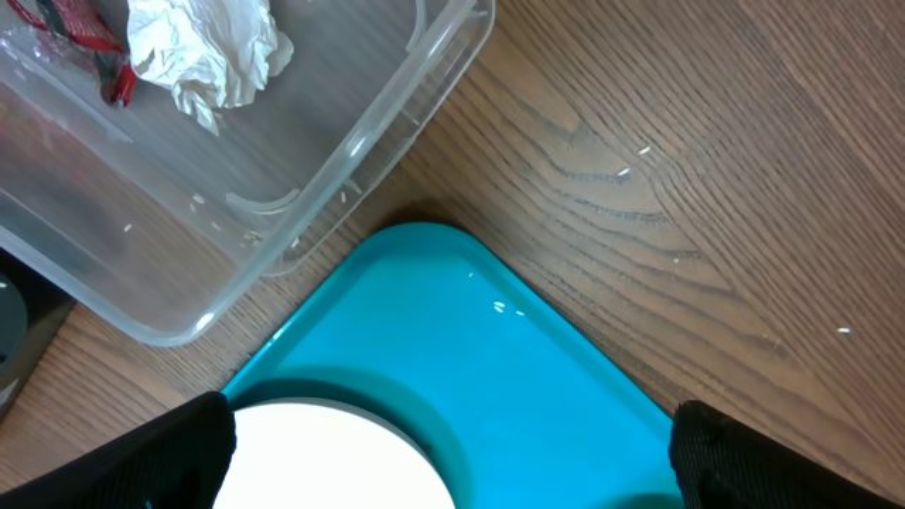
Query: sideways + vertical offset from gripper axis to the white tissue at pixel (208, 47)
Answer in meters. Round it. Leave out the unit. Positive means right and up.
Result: (-0.10, 0.07)
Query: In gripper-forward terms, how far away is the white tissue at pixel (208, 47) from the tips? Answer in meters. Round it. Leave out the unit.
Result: 0.14
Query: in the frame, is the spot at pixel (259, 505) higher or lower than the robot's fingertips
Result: lower
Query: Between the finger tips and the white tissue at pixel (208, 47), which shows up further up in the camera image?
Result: the white tissue at pixel (208, 47)
